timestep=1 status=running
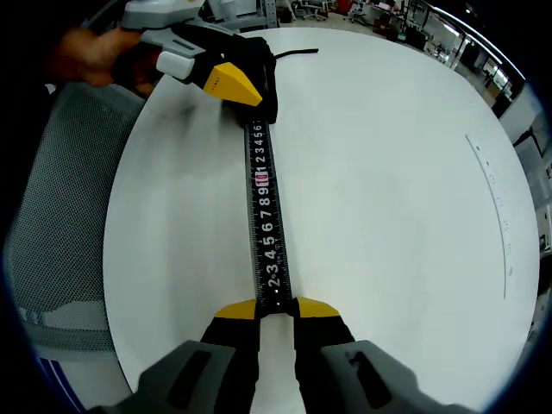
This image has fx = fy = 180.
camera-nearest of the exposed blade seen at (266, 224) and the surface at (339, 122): exposed blade seen at (266, 224)
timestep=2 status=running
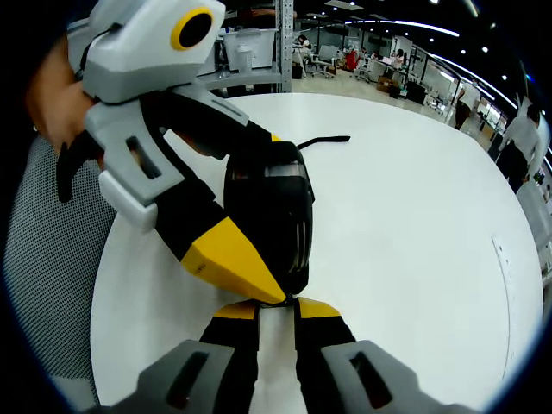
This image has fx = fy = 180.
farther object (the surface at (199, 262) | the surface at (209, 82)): surface at (209, 82)
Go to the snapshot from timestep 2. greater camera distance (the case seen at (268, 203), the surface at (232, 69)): surface at (232, 69)
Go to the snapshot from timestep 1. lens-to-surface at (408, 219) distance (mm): 136
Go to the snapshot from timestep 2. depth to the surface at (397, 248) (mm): 144
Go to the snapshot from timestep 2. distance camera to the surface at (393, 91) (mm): 2728
